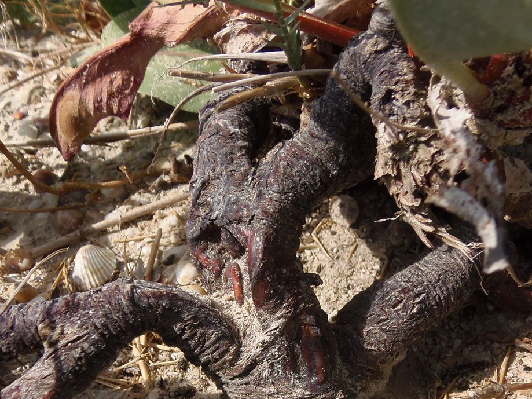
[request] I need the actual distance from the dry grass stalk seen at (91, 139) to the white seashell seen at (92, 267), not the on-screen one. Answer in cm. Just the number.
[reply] 6.0
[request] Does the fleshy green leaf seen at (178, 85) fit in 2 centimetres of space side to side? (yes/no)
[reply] no
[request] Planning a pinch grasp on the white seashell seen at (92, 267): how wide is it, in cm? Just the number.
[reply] 1.7
